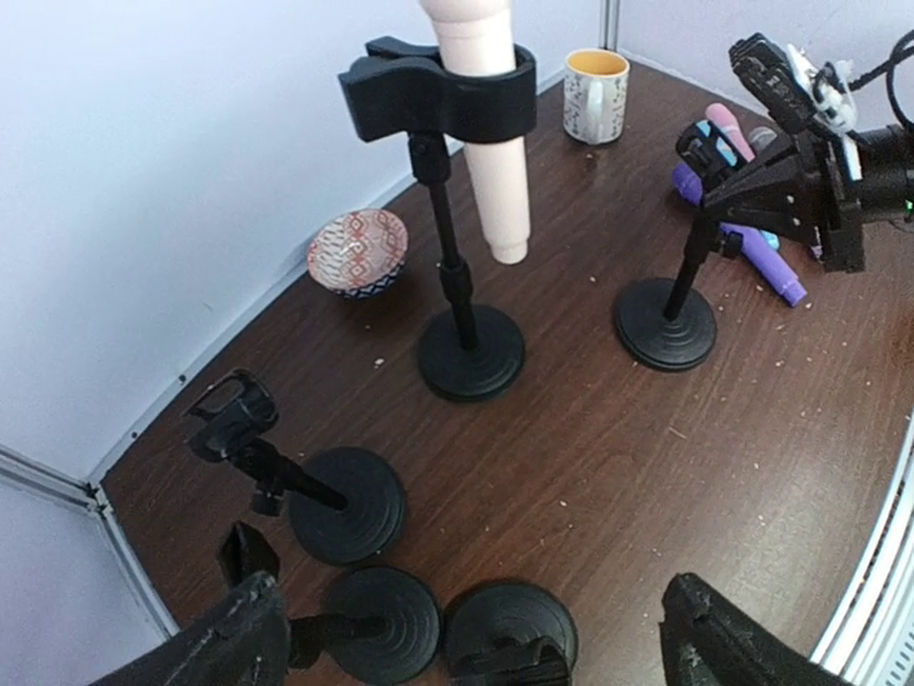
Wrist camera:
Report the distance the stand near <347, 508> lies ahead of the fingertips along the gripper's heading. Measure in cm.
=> Roughly 25.6 cm.
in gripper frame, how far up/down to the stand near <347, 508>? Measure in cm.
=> Down by 20.6 cm.
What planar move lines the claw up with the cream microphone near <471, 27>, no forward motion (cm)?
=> Left by 0.2 cm and up by 14.4 cm.
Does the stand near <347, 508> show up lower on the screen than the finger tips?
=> No.
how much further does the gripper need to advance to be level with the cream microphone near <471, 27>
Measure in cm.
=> Roughly 15.3 cm.
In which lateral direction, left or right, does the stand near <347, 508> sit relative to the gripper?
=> Left.
